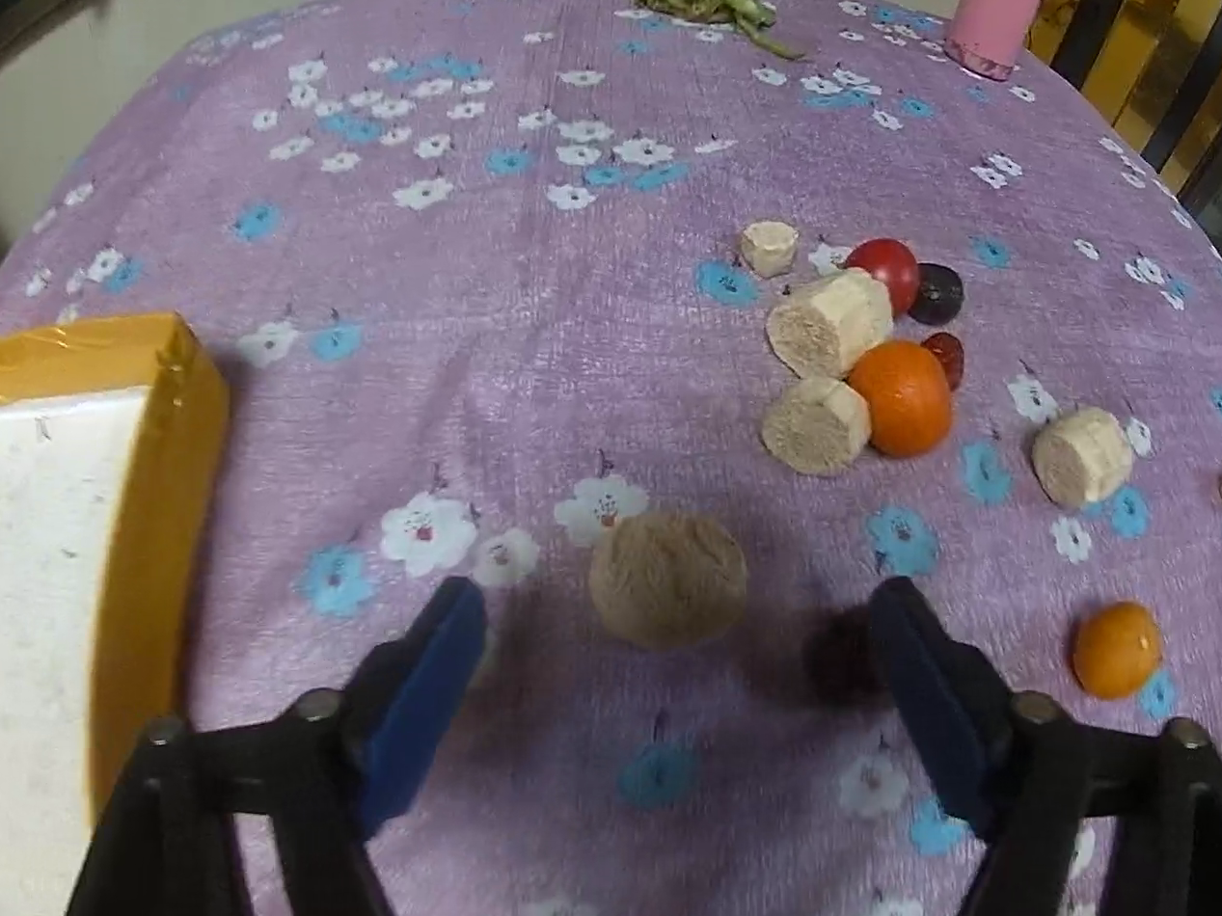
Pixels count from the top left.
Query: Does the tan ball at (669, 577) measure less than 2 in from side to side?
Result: Yes
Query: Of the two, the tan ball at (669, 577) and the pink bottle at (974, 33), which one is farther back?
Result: The pink bottle
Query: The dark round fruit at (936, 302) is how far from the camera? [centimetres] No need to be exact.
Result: ~20 cm
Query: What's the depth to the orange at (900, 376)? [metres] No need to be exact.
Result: ~0.16 m
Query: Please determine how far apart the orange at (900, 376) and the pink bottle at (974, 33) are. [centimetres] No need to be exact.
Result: ~42 cm
